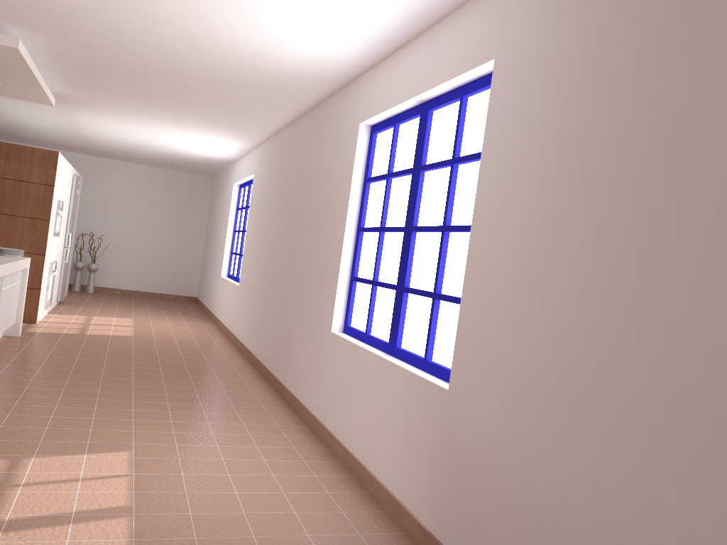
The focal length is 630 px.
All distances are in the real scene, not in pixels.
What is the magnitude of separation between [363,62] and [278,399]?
107 inches

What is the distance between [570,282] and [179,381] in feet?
13.3

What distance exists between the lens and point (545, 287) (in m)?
2.17

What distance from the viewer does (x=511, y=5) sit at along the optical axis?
2611mm

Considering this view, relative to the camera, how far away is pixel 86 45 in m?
4.58

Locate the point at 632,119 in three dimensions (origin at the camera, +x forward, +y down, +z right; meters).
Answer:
(1.88, -0.46, 0.80)

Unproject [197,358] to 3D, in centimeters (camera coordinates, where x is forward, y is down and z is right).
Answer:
(650, 88, -172)

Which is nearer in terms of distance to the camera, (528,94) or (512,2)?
(528,94)

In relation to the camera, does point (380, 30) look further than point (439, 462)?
Yes

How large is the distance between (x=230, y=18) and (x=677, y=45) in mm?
2640

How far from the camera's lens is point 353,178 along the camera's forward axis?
4.29 meters

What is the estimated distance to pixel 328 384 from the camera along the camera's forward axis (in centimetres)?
422

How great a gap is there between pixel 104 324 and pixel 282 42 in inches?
207

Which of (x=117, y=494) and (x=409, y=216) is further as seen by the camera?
(x=409, y=216)

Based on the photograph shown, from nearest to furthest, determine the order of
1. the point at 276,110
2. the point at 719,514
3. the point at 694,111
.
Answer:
the point at 719,514 → the point at 694,111 → the point at 276,110

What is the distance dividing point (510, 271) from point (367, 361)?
4.74ft

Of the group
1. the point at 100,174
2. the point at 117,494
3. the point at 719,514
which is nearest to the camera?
the point at 719,514

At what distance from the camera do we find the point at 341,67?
4.28m

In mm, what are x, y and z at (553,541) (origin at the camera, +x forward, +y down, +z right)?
(1971, 844, 595)

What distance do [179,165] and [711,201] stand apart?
422 inches

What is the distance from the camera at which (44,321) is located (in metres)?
7.47

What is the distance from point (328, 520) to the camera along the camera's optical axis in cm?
291

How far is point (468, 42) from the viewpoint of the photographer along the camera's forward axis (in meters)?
2.93
